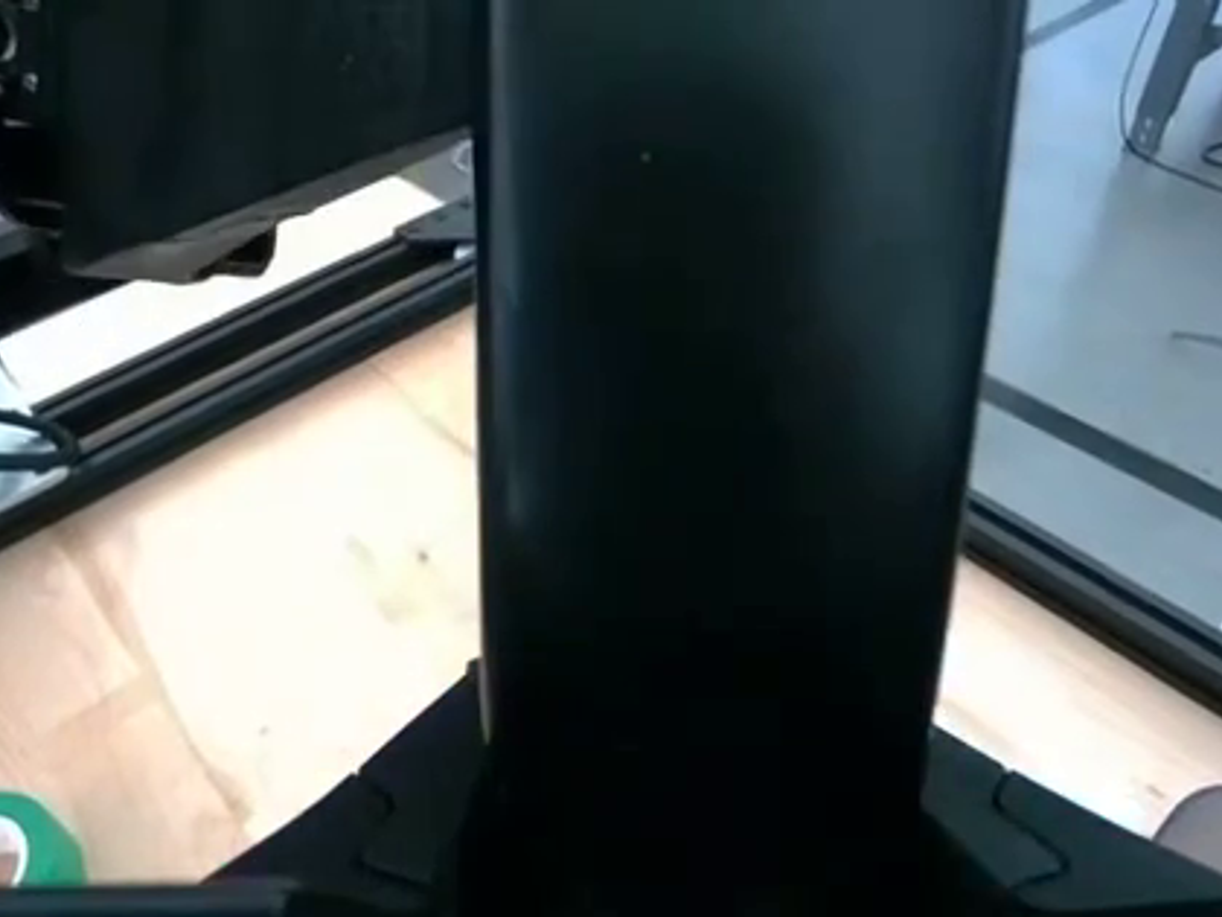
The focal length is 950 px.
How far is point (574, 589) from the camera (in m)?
0.07
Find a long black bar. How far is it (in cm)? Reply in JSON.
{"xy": [737, 222], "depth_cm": 6.1}
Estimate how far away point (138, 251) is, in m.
0.13
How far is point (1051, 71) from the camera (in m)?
2.79
